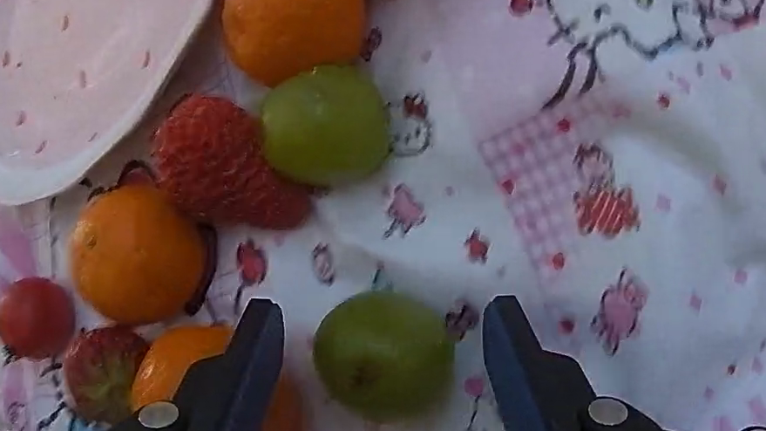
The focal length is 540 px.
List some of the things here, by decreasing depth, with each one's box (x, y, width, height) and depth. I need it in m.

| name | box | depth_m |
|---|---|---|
| red strawberry | [152, 94, 159, 135] | 0.136 |
| small orange | [69, 184, 138, 141] | 0.136 |
| red strawberry | [63, 325, 86, 98] | 0.130 |
| green grape | [261, 65, 129, 122] | 0.128 |
| green grape | [313, 291, 141, 131] | 0.110 |

